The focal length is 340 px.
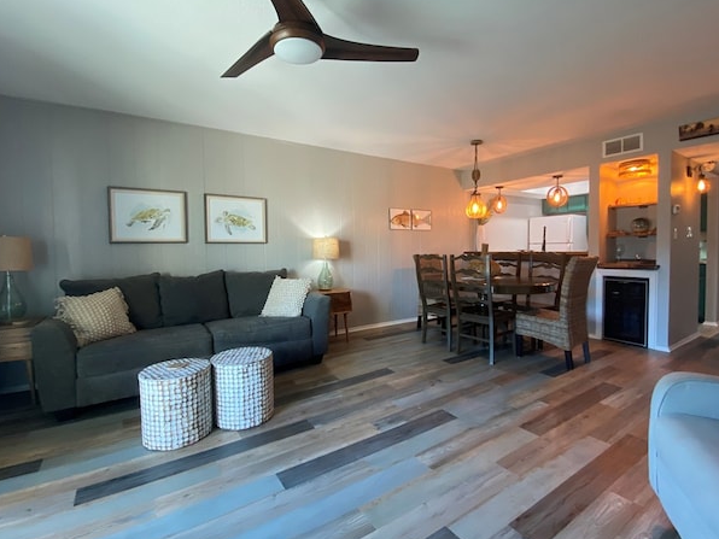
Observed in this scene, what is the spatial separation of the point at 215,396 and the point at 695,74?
168 inches

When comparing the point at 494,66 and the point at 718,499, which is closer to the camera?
the point at 718,499

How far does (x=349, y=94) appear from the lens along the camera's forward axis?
2923 millimetres

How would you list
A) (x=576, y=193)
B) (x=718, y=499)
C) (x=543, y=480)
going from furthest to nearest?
(x=576, y=193) > (x=543, y=480) > (x=718, y=499)

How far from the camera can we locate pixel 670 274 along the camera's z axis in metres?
3.63

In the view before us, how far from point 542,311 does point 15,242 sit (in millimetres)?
4648

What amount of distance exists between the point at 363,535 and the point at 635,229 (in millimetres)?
4776

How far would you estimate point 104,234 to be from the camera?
131 inches

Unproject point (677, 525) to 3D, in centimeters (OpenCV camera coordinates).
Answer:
(117, 94, 125)

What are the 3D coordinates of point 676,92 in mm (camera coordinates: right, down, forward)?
(2747, -1541, 2895)

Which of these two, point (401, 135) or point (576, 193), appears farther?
point (576, 193)

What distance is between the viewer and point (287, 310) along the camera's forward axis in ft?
11.2

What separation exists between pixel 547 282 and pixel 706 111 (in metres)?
2.25

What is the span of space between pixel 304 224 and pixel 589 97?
3253 millimetres

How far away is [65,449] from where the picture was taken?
2.07 m

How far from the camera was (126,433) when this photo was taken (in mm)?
2241

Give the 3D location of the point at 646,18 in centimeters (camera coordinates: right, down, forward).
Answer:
(168, -147, 195)

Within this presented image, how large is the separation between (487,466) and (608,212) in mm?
3907

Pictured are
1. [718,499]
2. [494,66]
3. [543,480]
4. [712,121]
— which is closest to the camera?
[718,499]

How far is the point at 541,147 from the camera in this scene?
4.56 m

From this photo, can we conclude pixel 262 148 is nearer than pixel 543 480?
No

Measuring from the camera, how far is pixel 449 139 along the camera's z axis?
4.17 meters

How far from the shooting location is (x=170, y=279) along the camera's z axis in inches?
133
